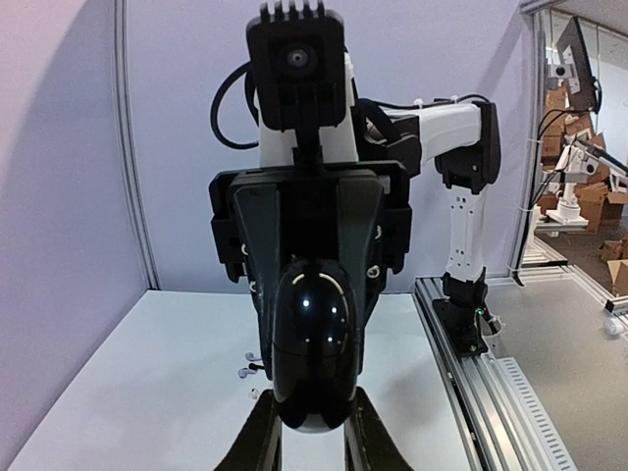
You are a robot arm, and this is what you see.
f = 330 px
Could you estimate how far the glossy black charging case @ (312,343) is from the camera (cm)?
approximately 7.3 cm
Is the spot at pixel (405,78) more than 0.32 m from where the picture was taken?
yes
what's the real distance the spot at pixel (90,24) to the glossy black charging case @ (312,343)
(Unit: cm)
approximately 83.7 cm
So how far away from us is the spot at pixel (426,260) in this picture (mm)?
approximately 847 mm
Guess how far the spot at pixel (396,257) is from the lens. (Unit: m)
approximately 0.182 m
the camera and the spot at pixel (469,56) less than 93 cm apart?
yes
